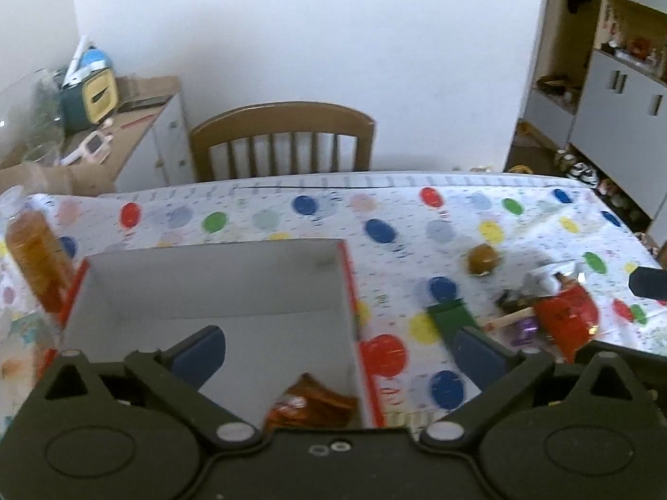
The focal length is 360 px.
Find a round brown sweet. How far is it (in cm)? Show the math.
Pixel: (483, 258)
Opposite edges: (475, 246), (488, 274)
Apparent size = sqrt((488 - 475)^2 + (274 - 246)^2) = 31 px
True size: about 4.1 cm
Depth = focal length * true size / apparent size = 360 * 4.1 / 31 = 47.6 cm
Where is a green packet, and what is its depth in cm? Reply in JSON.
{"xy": [452, 318], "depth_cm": 39.3}
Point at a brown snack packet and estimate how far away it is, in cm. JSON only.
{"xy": [311, 404], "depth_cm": 26.6}
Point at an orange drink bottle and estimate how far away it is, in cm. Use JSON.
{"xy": [37, 256], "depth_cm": 29.1}
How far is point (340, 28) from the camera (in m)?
0.970
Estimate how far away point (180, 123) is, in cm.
100.8
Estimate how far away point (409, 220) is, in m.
0.534
